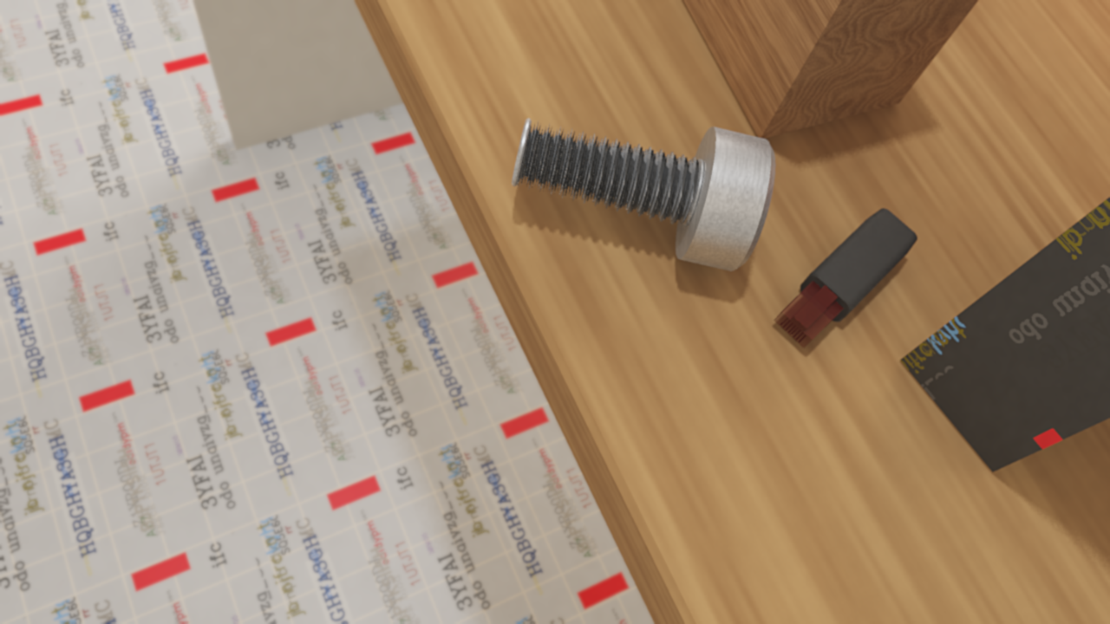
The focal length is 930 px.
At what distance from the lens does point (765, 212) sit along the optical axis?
0.245m

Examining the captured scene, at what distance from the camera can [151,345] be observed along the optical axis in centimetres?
108.8

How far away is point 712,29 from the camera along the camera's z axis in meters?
0.304

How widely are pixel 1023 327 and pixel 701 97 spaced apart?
12.5cm

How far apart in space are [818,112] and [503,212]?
0.349 ft

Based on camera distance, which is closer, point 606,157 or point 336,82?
point 606,157

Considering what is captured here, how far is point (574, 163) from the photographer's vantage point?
0.254 meters

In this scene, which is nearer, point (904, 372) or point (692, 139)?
point (904, 372)

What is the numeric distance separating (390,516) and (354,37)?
571 millimetres

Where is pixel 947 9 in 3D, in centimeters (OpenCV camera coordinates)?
(11.2, -8.7, 26.5)

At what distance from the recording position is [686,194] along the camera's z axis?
0.834 ft

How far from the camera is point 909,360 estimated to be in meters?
0.266

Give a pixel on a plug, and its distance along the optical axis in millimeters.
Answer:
(847, 276), 266 millimeters

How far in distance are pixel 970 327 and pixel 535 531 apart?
86.8 centimetres

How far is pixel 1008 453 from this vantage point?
0.250 meters

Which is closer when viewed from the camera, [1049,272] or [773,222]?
[1049,272]

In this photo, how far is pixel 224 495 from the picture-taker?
3.376ft

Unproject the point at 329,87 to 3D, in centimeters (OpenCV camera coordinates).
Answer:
(-28.7, -28.6, 118.6)
